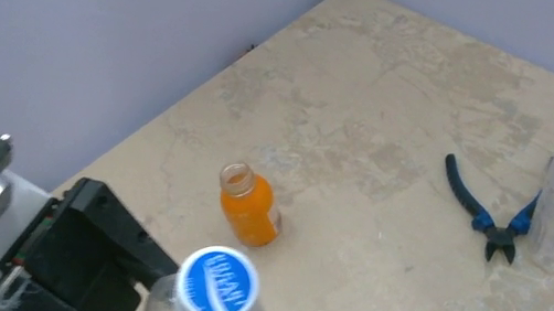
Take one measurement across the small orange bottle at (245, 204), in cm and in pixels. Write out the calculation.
Real size ≈ 6.0 cm
Edge pixels: (225, 215), (271, 192)
Size in pixels = √((271 - 225)² + (215 - 192)²) = 51 px
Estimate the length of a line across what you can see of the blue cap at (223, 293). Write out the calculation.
Real size ≈ 2.9 cm
Edge pixels: (177, 289), (257, 296)
Size in pixels = √((257 - 177)² + (296 - 289)²) = 80 px
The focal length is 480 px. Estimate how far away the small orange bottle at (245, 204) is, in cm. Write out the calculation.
Distance = focal length × real size / size in pixels = 480 × 6.0 / 51 = 56.5 cm
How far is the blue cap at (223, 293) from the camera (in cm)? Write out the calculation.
Distance = focal length × real size / size in pixels = 480 × 2.9 / 80 = 17.4 cm
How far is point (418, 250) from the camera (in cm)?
54.2
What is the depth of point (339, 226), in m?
0.591
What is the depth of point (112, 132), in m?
0.827
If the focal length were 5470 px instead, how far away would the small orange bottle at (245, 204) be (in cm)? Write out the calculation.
Distance = focal length × real size / size in pixels = 5470 × 6.0 / 51 = 643.5 cm
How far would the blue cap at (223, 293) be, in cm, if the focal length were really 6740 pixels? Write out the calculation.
Distance = focal length × real size / size in pixels = 6740 × 2.9 / 80 = 244.3 cm
